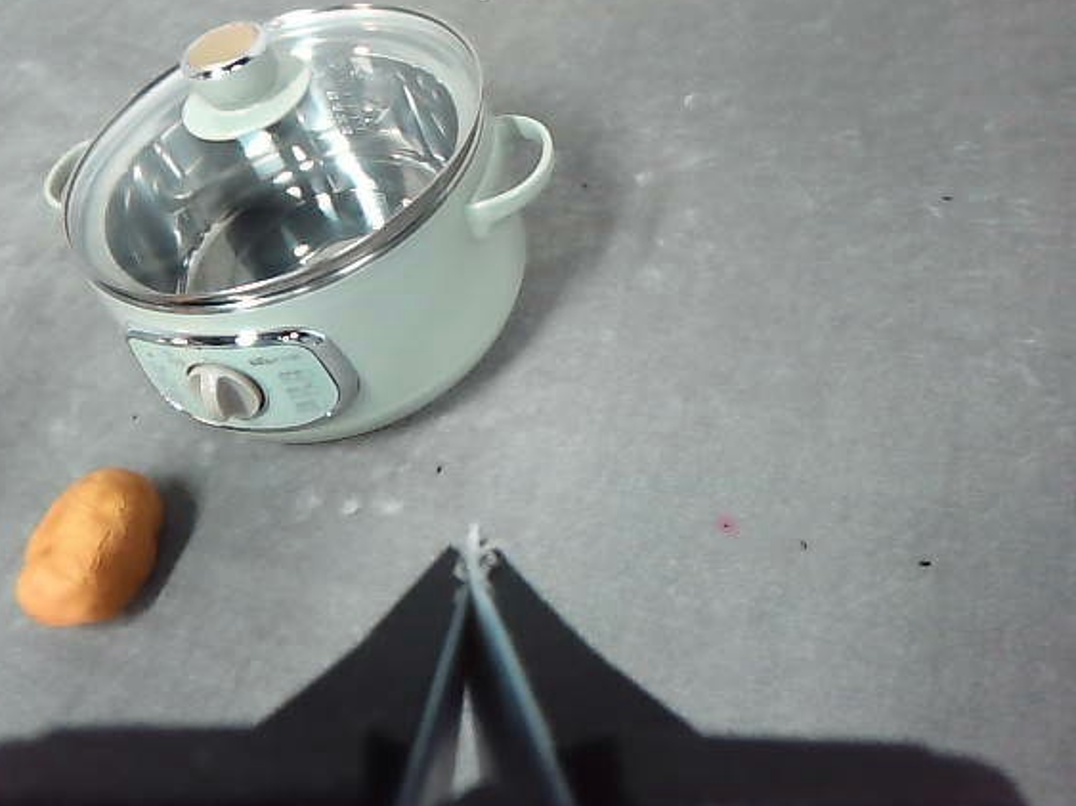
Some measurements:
<question>Check whether the pot at (360, 325) measures more than 110 mm from side to side. Yes or no?</question>
<answer>Yes.</answer>
<question>Estimate the distance between the camera and the pot at (360, 325). Use millimeters.</question>
<answer>It's roughly 421 mm from the lens.</answer>
